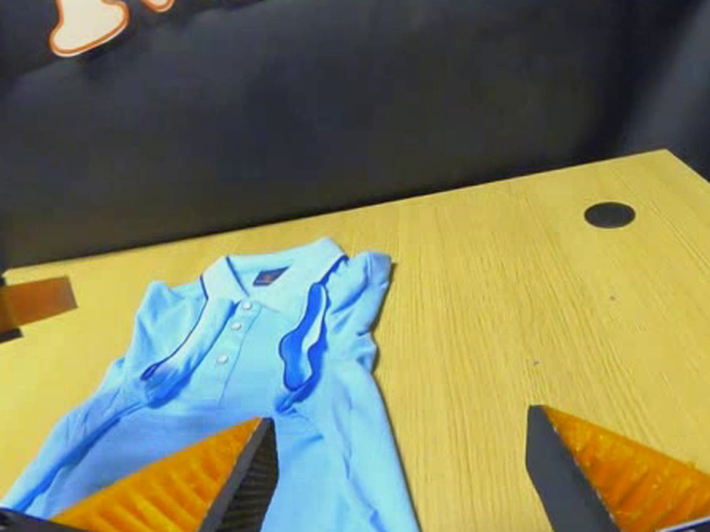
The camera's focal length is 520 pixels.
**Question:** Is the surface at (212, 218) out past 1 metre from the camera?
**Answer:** No.

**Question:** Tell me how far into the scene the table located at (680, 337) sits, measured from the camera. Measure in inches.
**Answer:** Maybe 12.7 inches.

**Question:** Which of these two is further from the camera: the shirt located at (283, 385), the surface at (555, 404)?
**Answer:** the shirt located at (283, 385)

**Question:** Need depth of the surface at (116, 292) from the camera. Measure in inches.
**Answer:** About 23.1 inches.

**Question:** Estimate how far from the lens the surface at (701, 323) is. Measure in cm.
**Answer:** That's 32.5 centimetres.

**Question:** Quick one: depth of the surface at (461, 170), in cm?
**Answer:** The camera is 61.7 centimetres from the surface at (461, 170).

